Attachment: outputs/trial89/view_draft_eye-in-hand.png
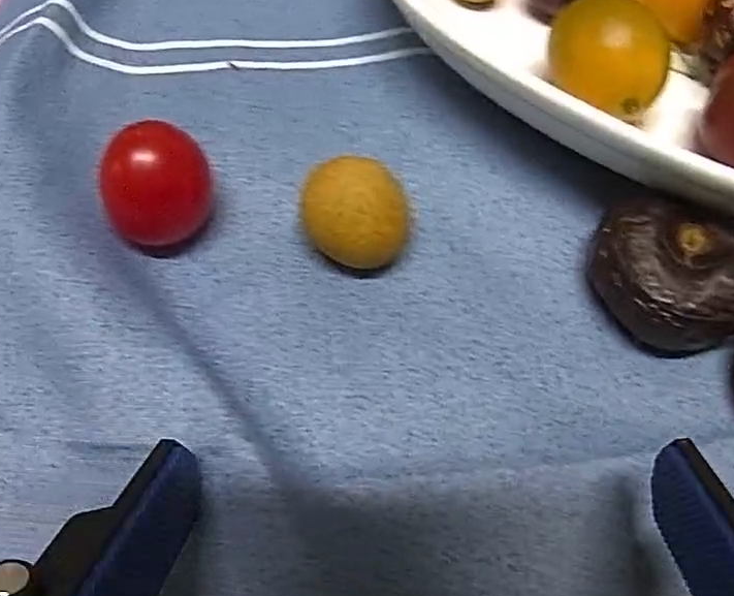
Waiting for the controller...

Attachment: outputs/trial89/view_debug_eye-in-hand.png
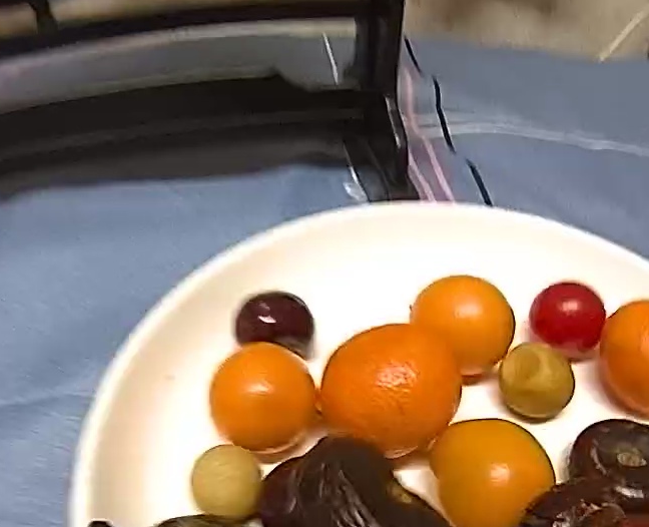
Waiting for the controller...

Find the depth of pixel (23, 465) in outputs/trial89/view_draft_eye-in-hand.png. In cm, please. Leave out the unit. 11.9
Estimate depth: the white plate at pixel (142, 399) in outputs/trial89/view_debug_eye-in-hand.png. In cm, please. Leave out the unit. 18.7
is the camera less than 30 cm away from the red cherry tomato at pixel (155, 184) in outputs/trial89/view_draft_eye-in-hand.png yes
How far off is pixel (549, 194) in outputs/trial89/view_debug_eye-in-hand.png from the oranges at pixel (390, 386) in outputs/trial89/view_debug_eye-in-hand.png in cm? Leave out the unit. 22.1
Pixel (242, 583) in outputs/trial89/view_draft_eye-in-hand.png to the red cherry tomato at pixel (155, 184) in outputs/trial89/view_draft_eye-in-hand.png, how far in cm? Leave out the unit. 8.8
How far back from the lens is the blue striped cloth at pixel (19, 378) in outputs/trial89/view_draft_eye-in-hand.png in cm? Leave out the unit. 12.8
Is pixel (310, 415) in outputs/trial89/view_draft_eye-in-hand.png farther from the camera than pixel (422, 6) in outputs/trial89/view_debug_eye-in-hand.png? no
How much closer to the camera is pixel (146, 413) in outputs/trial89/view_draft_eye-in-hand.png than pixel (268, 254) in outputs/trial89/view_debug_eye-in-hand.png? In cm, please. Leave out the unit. 11.4
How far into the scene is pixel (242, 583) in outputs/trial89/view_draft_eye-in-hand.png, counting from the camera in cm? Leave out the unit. 11.1
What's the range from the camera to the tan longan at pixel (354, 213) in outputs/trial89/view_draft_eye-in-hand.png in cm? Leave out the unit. 14.1
